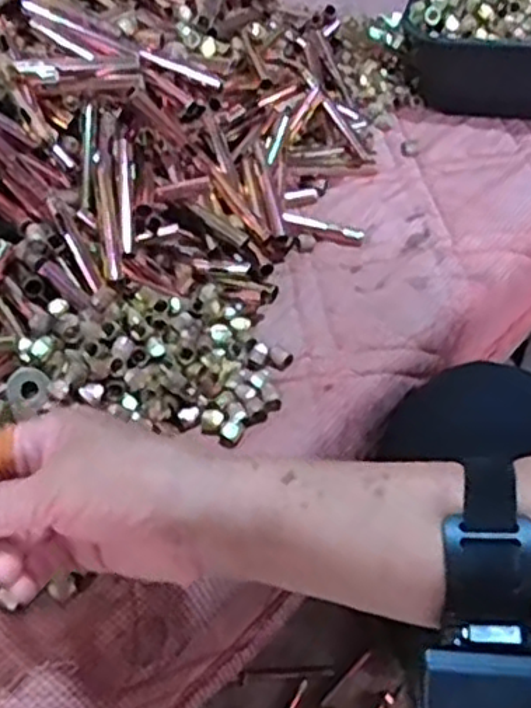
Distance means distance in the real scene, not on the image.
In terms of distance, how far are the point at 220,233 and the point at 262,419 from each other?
0.142 meters

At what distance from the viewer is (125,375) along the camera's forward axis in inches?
18.61

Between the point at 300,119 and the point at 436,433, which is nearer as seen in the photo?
the point at 436,433

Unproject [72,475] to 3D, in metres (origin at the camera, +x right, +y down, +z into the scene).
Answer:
(-0.080, 0.050, 0.331)

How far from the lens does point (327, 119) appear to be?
64.9cm

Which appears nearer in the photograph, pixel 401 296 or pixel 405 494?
pixel 405 494

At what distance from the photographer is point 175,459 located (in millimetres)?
338

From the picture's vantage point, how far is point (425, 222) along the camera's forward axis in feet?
1.964

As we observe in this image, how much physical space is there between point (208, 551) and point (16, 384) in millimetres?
174

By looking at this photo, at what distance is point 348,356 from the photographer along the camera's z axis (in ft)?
1.698

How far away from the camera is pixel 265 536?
0.334 m

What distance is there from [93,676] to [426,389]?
25.7 cm

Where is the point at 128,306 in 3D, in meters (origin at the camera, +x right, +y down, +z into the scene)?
(-0.084, -0.029, 0.493)

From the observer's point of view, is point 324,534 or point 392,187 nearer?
point 324,534

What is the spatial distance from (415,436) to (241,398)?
117 millimetres

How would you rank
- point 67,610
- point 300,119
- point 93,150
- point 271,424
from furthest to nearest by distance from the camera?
point 300,119, point 93,150, point 271,424, point 67,610

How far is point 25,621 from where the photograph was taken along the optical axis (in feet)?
1.320

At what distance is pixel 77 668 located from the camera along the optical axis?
1.284 ft

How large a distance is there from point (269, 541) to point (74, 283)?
23.4 cm

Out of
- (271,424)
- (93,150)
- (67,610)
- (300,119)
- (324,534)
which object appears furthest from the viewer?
(300,119)

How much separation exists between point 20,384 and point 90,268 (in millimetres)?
91

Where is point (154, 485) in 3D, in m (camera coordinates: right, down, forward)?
(-0.046, 0.054, 0.332)

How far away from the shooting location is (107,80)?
0.538 metres
